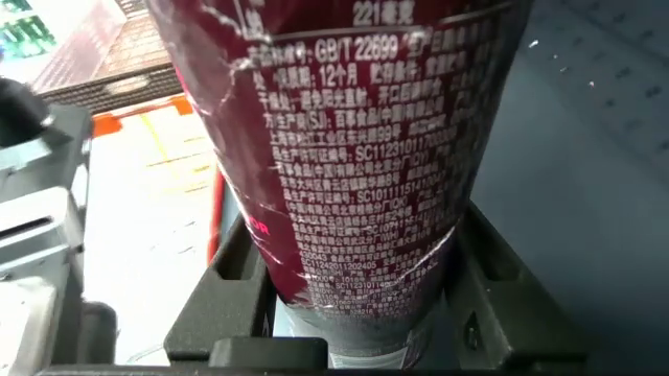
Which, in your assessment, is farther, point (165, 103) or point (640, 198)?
point (165, 103)

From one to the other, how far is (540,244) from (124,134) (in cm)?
72.4

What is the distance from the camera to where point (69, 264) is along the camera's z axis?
1.240 feet

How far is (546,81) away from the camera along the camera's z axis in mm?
299

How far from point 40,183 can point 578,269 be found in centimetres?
57.1

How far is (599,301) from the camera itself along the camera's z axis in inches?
7.24

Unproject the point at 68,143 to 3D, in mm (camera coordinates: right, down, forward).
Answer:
(-378, -63, 486)

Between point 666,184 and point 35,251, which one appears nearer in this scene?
point 666,184

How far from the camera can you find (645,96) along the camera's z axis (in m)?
0.218

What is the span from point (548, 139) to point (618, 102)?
0.156 feet

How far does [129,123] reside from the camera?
0.659 m

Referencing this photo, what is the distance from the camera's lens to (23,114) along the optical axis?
45.8cm

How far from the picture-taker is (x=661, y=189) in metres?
0.215

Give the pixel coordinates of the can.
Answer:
(355,156)

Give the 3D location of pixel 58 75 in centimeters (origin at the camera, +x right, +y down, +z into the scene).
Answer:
(-53.7, -22.0, 66.5)

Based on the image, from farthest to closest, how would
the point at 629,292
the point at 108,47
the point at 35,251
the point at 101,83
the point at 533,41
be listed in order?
the point at 108,47, the point at 101,83, the point at 35,251, the point at 533,41, the point at 629,292

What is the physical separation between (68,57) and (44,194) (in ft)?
1.524

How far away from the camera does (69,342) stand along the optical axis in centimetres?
33.2
